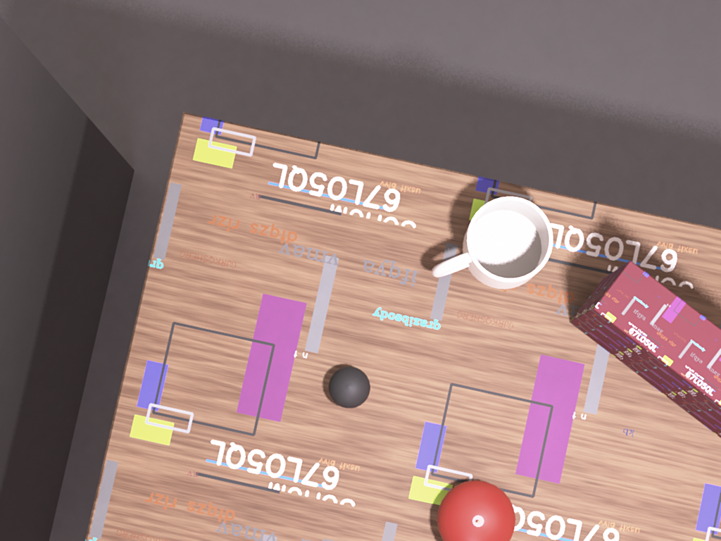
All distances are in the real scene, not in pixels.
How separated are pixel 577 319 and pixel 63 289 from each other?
709mm

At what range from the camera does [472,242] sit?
1.946m

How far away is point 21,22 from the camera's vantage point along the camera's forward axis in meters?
2.708

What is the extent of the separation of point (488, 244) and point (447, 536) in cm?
28.4

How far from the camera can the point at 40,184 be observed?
205.0 cm

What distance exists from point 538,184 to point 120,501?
3.118 feet

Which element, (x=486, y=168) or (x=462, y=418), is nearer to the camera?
(x=462, y=418)

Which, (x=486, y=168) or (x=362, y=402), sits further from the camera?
(x=486, y=168)

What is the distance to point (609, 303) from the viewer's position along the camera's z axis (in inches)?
68.48

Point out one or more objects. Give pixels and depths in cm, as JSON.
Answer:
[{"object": "ball", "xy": [349, 387], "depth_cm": 189.9}]

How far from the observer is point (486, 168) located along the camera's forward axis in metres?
2.690

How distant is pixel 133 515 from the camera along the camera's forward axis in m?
1.930

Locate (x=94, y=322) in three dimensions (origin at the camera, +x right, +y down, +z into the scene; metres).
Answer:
(-0.346, 0.068, 2.633)

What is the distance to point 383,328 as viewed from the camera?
1944 millimetres

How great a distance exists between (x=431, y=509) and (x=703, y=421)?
27.1 centimetres

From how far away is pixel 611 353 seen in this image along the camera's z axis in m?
1.932

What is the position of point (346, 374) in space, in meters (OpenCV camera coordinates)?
(-0.014, 0.098, 1.905)

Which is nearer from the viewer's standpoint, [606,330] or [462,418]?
[606,330]
